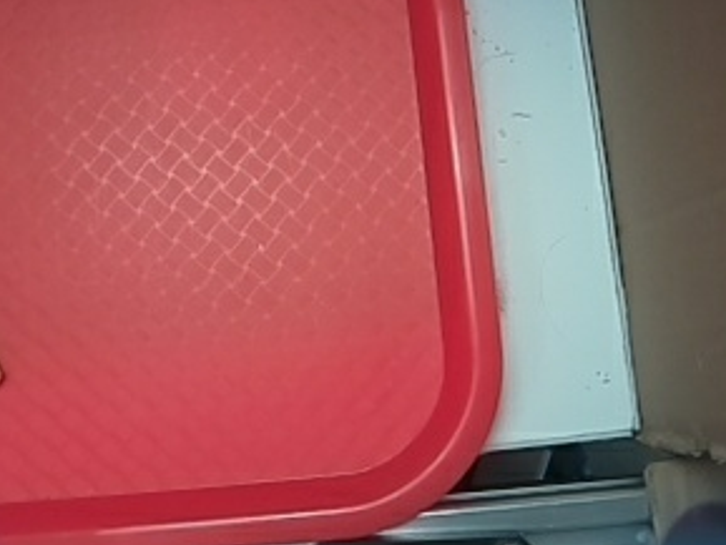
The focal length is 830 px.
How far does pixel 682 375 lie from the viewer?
0.26 meters

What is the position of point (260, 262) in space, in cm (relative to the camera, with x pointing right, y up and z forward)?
(-3.6, 0.4, 29.3)

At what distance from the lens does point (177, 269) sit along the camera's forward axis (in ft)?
0.95

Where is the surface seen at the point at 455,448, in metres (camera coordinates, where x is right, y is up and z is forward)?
(0.031, -0.059, 0.281)

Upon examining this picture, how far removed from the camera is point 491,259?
0.953ft

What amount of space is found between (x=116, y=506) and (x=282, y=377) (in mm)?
72

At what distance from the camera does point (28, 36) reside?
0.30 m

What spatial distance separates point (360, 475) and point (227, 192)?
0.11 m

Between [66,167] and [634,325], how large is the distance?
20.9 cm

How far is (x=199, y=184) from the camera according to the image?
11.58 inches

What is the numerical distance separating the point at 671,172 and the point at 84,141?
197 mm

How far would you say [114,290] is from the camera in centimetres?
28.9

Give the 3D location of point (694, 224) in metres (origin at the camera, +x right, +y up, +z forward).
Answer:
(0.093, 0.013, 0.236)

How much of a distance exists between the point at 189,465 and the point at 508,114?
0.558 ft

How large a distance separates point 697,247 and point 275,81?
15.3 centimetres

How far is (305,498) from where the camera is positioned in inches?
11.01

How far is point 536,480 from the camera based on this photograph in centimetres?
29.2

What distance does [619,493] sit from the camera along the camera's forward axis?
11.48 inches
